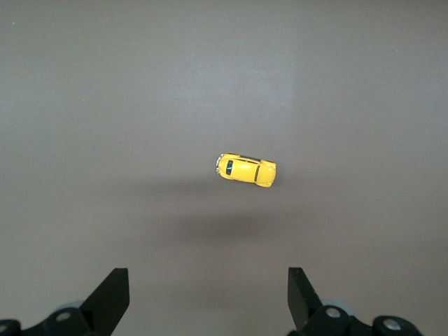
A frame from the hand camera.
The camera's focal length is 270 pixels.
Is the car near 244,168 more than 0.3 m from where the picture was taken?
yes
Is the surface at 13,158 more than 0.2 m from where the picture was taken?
yes
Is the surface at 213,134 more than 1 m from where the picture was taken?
no
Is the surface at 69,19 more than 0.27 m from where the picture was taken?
yes
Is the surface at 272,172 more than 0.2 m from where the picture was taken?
yes
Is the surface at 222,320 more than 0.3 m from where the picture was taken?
yes
